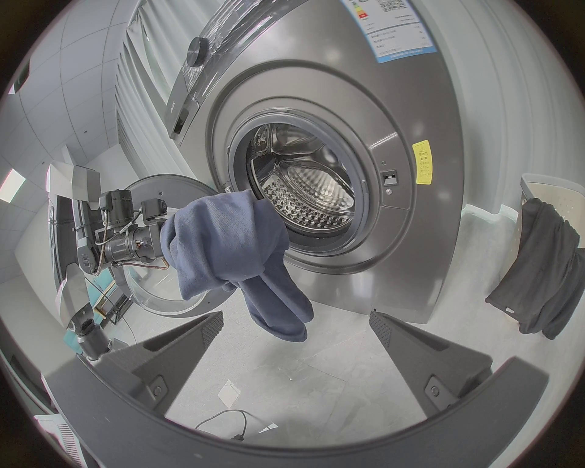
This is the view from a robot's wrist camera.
The surface at column 425, row 324 lies at roughly 0.337 m from the camera.
In this image, the depth of the surface at column 187, row 269 is roughly 0.139 m.
From the viewpoint of this photo, the surface at column 234, row 304 is 0.781 m away.
The surface at column 174, row 247 has a depth from the camera of 0.151 m.
A straight line from the surface at column 234, row 304 to the surface at column 425, row 324 would be 0.838 m long.
The surface at column 401, row 122 appears at a camera distance of 0.131 m.
The range from the camera to the surface at column 184, row 141 is 0.346 m.
Along the camera's viewing axis, the surface at column 209, row 147 is 0.323 m out.
